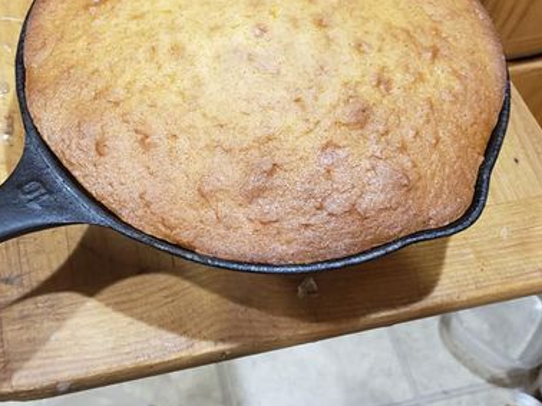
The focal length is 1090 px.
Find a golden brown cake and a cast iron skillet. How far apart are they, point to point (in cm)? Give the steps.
Golden brown cake: at (265, 78), depth ~ 65.0 cm
Cast iron skillet: at (29, 214), depth ~ 61.9 cm
Offset across the image ~ 15.8 cm
Depth offset = 65.0 - 61.9 = 3.1 cm
Straight-line distance = sqrt(offset across the image**2 + depth offset**2) = sqrt(15.8**2 + 3.1**2) = 16.1 cm
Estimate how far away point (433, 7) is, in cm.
68.5
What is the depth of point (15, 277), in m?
0.695
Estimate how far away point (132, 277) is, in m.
0.702
